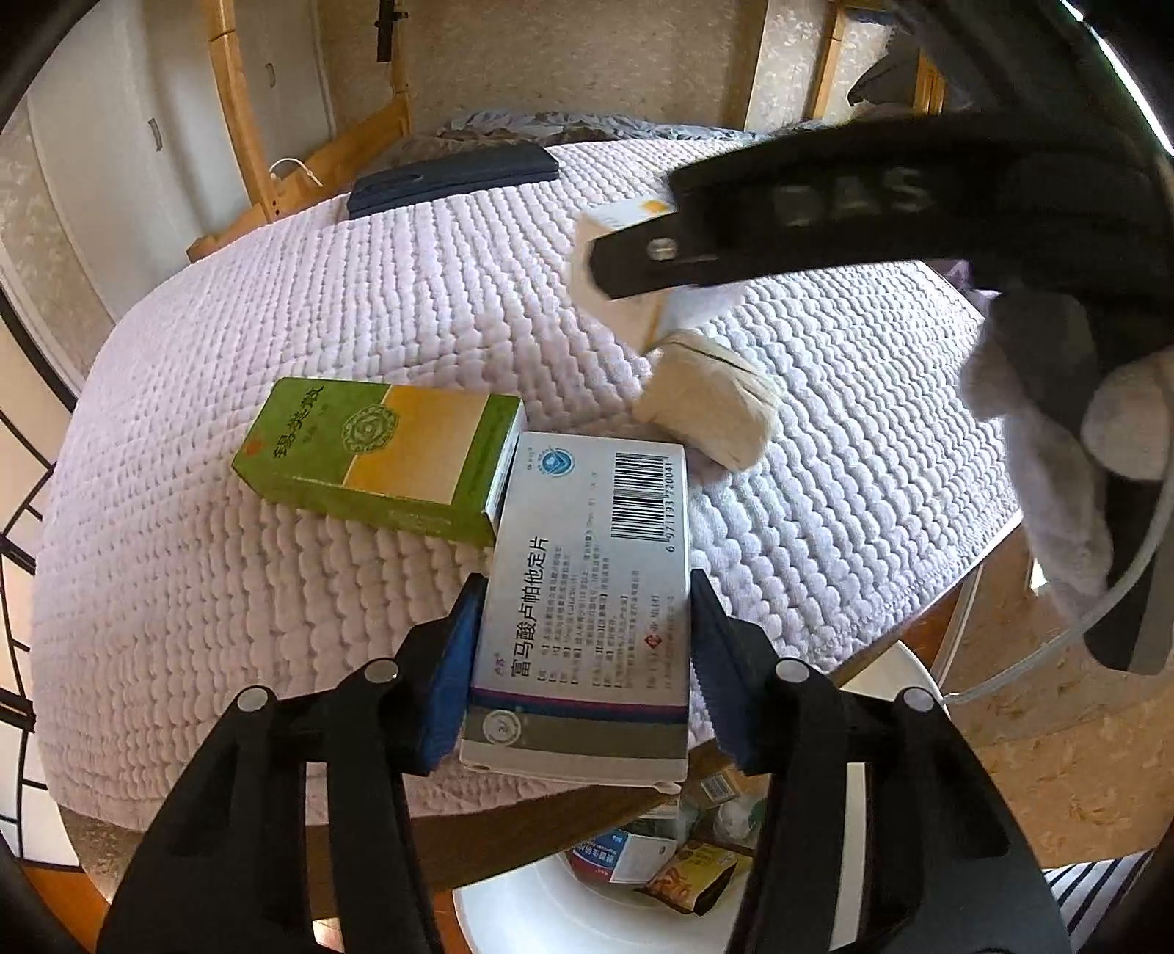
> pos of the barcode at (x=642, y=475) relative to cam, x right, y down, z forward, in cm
(1.9, 0.0, 13.8)
